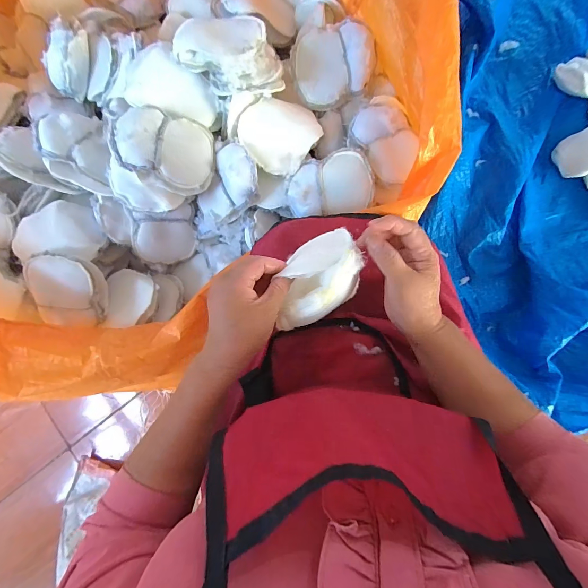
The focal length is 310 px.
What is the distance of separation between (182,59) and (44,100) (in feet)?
1.281

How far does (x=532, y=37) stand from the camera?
0.775m

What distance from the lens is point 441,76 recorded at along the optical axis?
0.481m

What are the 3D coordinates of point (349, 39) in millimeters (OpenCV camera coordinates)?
(110, -499, 604)

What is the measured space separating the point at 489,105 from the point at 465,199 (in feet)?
0.794

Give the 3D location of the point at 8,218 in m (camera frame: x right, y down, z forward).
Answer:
(-0.577, -0.152, 0.622)

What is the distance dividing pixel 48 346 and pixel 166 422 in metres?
0.398

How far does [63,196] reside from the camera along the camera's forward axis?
667 mm

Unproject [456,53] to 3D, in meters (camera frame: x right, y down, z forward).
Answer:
(0.250, -0.369, 0.473)

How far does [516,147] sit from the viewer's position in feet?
2.430

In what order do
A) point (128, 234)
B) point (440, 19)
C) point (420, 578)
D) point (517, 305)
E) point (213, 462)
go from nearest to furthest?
point (420, 578)
point (213, 462)
point (440, 19)
point (128, 234)
point (517, 305)

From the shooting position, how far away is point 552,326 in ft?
2.251

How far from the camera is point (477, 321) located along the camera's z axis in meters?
0.777

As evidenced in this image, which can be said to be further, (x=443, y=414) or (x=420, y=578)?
(x=443, y=414)

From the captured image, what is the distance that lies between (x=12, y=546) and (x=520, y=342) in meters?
1.542

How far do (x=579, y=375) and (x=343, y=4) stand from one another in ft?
3.279

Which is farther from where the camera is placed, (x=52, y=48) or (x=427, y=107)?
(x=52, y=48)

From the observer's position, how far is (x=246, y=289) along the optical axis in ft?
0.990

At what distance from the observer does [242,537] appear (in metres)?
0.180

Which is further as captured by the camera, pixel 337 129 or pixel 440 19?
pixel 337 129

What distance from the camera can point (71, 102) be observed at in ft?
2.372

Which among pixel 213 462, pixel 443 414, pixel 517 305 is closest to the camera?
pixel 213 462

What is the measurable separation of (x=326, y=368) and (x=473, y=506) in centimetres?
24.4
